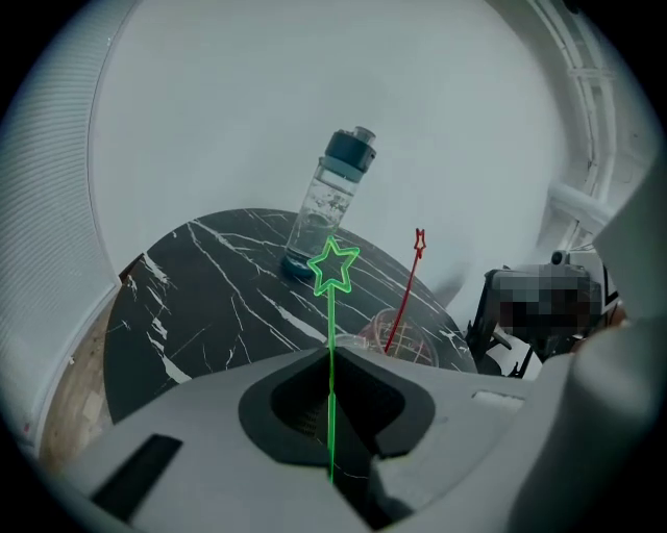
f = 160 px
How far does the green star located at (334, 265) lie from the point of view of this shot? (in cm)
About 40.0 cm from the camera.
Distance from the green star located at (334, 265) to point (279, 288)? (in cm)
18.2 cm
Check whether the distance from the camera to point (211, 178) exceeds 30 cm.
Yep
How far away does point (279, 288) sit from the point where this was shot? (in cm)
Close to 24.6 cm.
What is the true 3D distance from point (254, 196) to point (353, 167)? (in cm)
approx 54.3 cm
